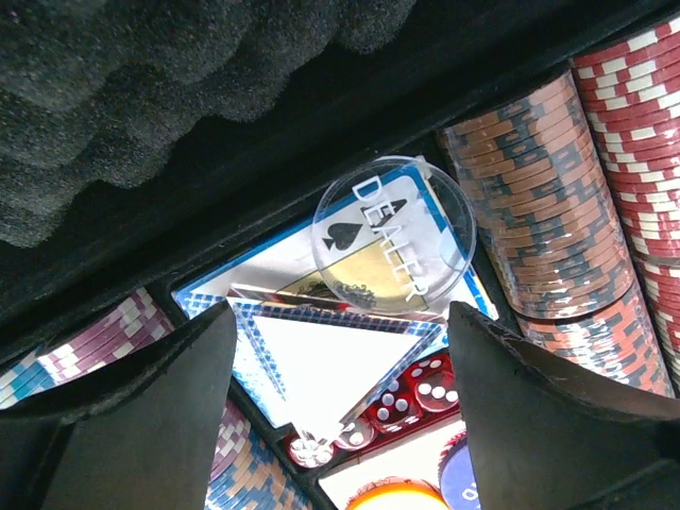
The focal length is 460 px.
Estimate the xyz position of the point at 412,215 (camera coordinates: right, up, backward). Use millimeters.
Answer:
(22, 12, -139)

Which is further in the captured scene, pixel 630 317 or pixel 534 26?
pixel 630 317

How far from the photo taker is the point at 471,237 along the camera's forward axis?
0.141 metres

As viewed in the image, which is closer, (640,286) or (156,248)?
(156,248)

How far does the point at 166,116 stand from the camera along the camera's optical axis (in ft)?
0.342

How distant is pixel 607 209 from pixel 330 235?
0.264 feet

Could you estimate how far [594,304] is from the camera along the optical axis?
0.134 metres

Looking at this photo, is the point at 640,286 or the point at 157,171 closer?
the point at 157,171

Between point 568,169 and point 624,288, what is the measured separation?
4.3 centimetres

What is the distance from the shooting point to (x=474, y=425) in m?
0.118

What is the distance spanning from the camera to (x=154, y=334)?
148mm

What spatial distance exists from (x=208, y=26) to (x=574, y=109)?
0.306 feet

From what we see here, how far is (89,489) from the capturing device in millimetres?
66

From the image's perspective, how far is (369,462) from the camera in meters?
0.180

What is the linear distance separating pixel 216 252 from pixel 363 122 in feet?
0.206

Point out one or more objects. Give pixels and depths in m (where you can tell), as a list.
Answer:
- clear round dealer button (392, 233)
- card deck (265, 282): 0.149 m

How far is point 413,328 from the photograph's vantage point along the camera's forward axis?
155 mm

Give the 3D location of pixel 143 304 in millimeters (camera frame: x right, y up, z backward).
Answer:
(-63, -16, -148)
